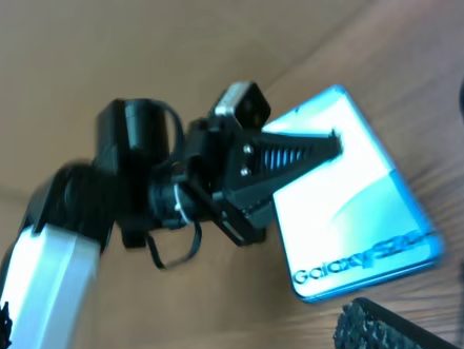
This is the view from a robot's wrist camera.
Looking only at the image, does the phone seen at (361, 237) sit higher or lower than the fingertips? Higher
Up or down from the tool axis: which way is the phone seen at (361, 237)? Down
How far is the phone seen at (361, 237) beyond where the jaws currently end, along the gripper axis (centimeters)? 7.9 centimeters
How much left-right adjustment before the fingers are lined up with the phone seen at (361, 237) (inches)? Right 3.6 inches
